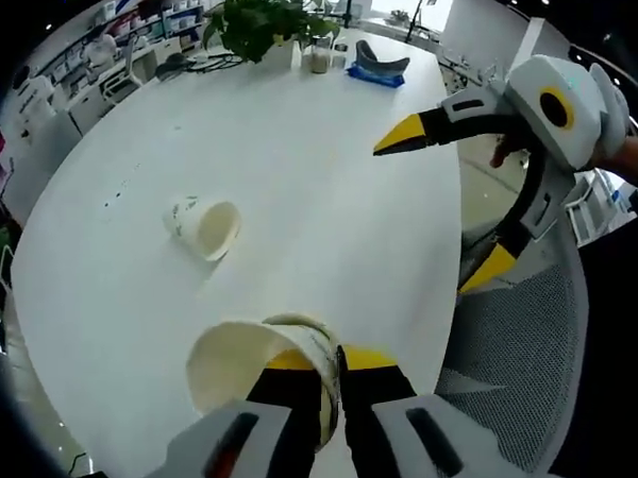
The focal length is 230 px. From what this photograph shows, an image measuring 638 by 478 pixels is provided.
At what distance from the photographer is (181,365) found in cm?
19.5

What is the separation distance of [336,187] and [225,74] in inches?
23.46

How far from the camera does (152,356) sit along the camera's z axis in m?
0.19

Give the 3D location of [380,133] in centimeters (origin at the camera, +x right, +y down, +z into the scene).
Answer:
(12.2, -21.4, 40.6)

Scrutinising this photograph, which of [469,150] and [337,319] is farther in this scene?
[469,150]

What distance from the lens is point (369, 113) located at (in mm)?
442

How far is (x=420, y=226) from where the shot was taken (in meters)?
0.31

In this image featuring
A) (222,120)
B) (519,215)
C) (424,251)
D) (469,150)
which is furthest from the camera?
(469,150)

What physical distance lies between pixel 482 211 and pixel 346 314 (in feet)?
5.80

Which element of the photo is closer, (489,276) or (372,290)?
(489,276)

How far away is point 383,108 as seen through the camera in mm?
462

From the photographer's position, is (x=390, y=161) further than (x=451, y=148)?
No

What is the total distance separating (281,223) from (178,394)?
0.858ft

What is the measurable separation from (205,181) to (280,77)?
43.2cm

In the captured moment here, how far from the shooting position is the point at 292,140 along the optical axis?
1.223 ft

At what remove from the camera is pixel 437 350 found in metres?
0.23

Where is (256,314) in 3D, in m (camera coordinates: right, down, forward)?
(-0.070, 0.085, 0.236)

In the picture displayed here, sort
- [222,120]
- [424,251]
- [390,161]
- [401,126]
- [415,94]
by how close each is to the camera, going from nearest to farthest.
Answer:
[401,126], [424,251], [390,161], [222,120], [415,94]

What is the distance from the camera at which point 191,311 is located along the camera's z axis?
0.23 m

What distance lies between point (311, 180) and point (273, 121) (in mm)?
180

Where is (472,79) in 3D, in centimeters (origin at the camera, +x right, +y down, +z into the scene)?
(253.1, -269.4, 235.1)

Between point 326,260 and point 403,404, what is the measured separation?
22.3cm

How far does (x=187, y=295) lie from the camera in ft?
0.77
